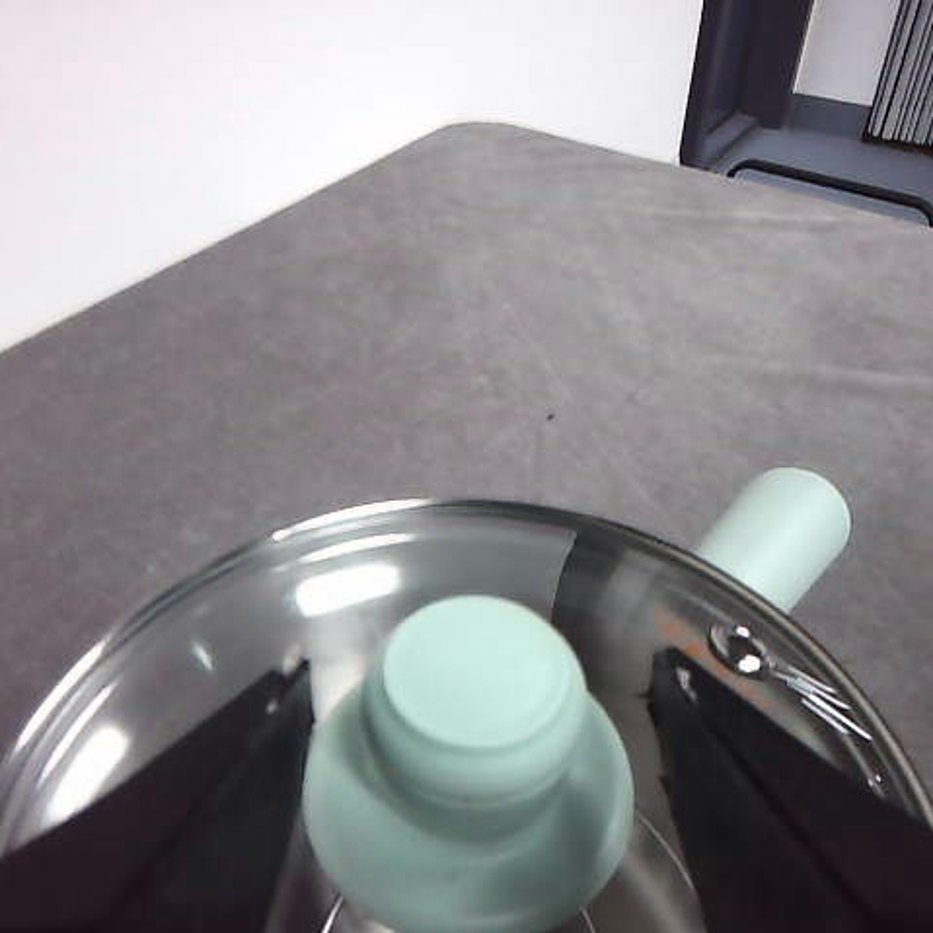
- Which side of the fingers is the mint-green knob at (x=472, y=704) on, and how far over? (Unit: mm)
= left 2
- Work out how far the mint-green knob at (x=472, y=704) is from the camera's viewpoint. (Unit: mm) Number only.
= 118
